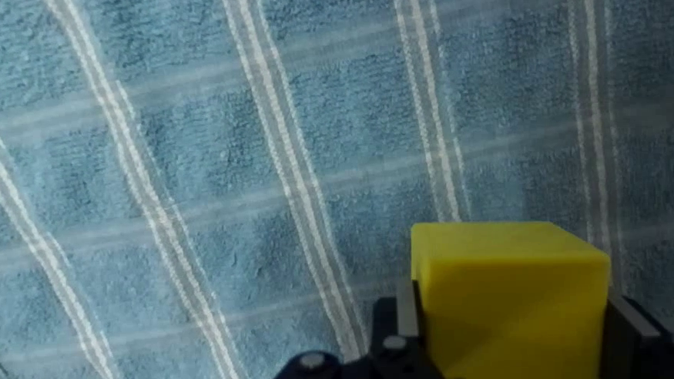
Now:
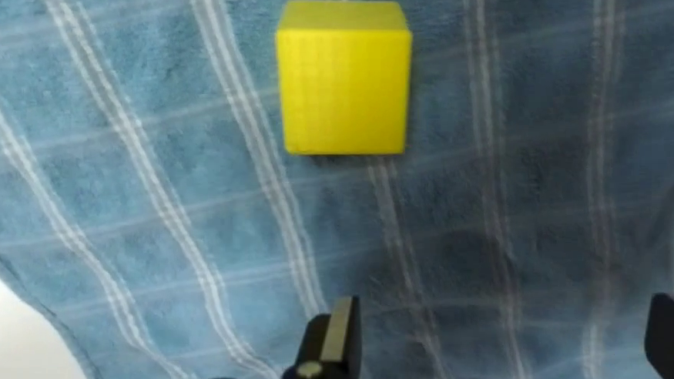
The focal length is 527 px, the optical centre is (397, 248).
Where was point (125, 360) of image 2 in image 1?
out of view
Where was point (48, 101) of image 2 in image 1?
[132, 298]
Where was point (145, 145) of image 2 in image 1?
[228, 341]
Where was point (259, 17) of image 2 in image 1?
[359, 216]
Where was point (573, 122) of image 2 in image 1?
out of view
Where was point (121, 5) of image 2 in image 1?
[217, 207]
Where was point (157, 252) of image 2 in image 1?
out of view
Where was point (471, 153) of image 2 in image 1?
hidden
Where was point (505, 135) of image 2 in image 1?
hidden
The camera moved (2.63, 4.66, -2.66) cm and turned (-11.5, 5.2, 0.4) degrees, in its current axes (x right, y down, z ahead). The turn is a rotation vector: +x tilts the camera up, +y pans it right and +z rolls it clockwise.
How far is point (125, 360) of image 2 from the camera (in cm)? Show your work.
In image 1: out of view, so can't triangulate
Depth ≈ 35.6 cm
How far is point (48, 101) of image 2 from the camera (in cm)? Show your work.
In image 1: (132, 298)
Lens distortion: small
With the camera's turn undone = (132, 298) rotated by (11.5, -5.2, -0.4) degrees = (69, 194)
Parallax in y = 194 - 101 = 93 px
Pixels from centre = 194 - 248 = -54 px
Depth = (focal length · move down - pixels from centre · move ahead) / parallax = (527 · 4.66 - (-54) · (-2.66)) / 93 = (2455.82 - 143.64) / 93 = 2312.18 / 93 = 24.9 cm
